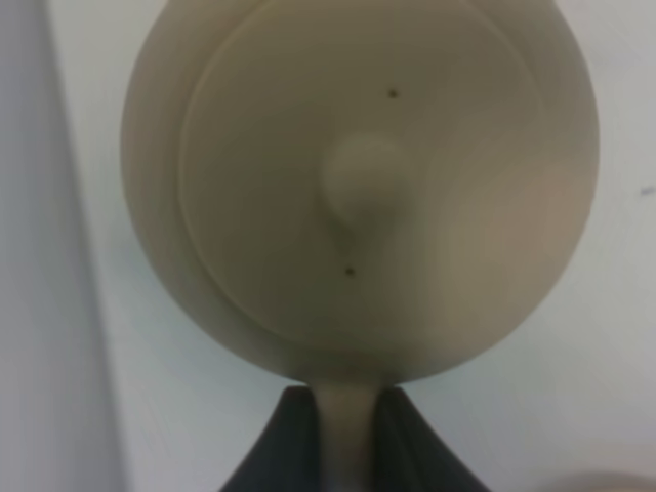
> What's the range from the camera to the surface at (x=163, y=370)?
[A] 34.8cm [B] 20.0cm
A
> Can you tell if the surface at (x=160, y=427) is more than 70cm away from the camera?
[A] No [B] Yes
A
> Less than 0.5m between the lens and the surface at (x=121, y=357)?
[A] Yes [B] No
A
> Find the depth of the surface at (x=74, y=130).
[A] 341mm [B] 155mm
A
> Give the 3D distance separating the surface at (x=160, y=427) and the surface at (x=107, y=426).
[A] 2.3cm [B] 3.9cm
B
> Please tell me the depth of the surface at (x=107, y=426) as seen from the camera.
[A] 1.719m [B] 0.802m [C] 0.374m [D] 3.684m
C
